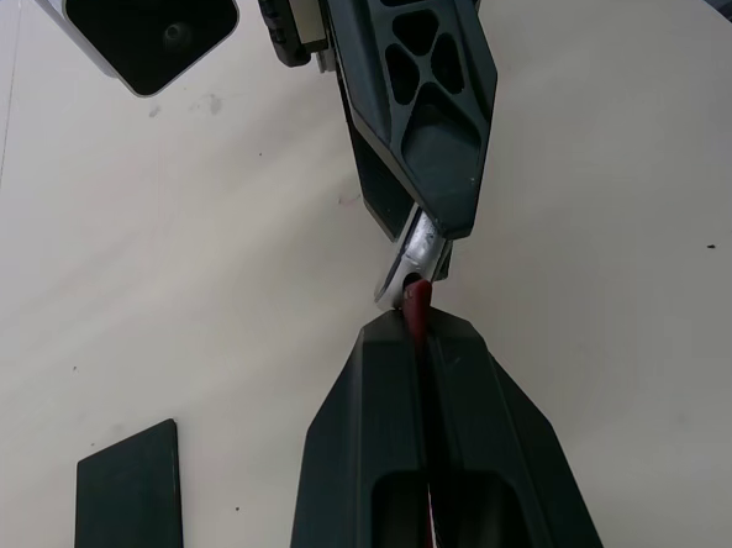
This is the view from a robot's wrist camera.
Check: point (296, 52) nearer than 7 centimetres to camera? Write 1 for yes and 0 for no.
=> 0
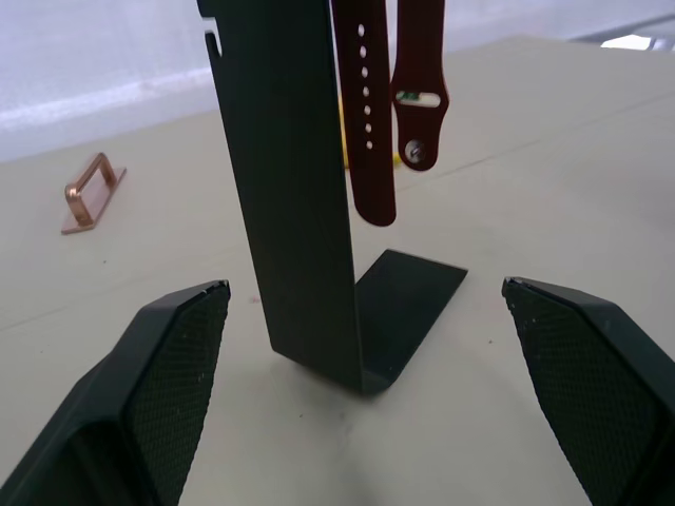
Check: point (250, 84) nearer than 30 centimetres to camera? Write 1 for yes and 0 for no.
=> 1
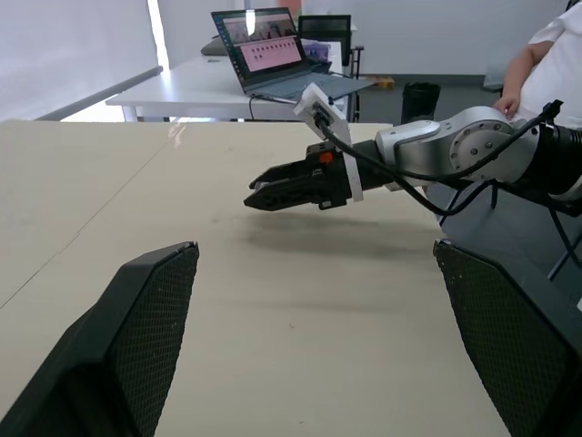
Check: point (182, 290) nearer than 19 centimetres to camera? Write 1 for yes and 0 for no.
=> 1
